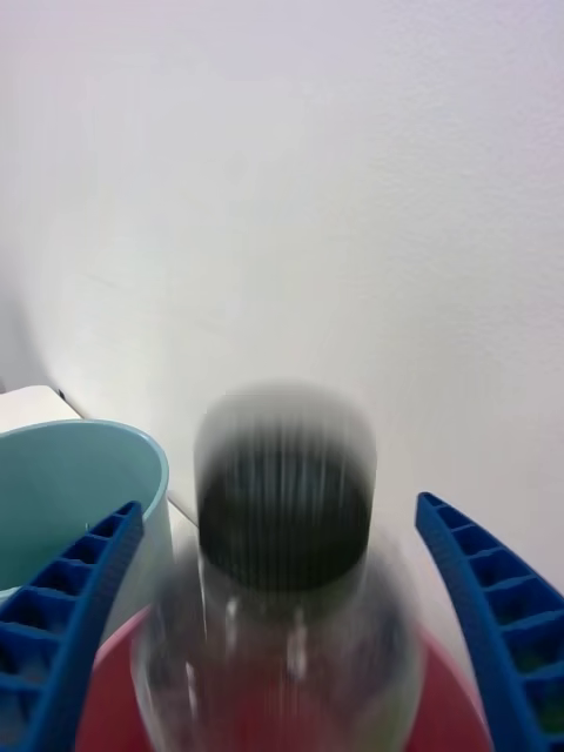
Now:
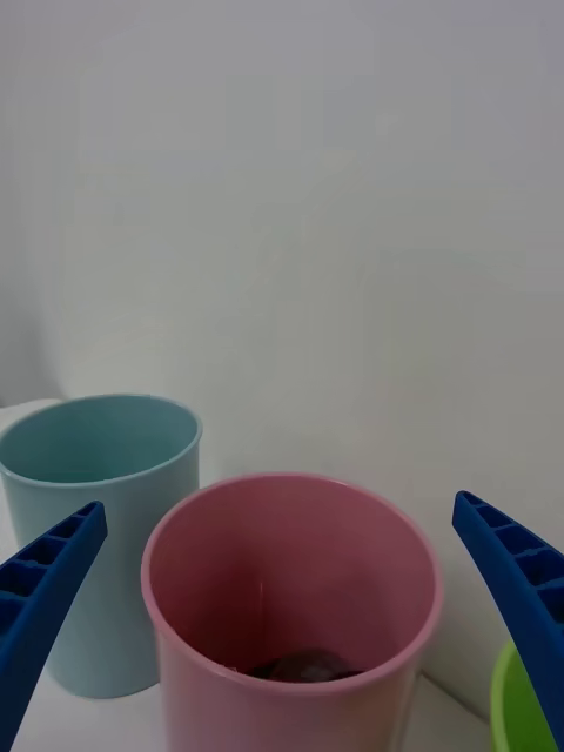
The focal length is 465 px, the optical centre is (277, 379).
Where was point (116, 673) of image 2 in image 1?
out of view
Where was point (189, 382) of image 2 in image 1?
[172, 386]
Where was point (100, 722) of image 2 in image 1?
out of view
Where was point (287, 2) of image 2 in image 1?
out of view
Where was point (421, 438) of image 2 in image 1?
[465, 500]
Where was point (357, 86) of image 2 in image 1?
out of view
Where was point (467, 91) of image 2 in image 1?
out of view
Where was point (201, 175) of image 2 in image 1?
[167, 125]
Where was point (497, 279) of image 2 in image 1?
out of view
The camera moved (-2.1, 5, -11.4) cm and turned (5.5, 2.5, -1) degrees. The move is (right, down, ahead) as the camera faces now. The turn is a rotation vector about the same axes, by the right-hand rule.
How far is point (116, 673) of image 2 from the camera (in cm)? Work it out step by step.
Match in image 1: out of view, so can't triangulate
Depth by eye ≈ 38.8 cm
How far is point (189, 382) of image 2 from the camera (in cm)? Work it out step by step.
Match in image 1: (172, 386)
Lens distortion: small
With the camera's turn undone = (172, 386) rotated by (-5.5, -2.5, 1) degrees = (149, 429)
Parallax in y = 429 - 382 = 47 px
Pixels from centre = 429 - 379 = 50 px
Depth = (focal length × move down - pixels from centre × move ahead) / parallax = (465 × 5 - 50 × (-11.4)) / 47 = (2325 - (-570)) / 47 = 2895 / 47 = 61.6 cm
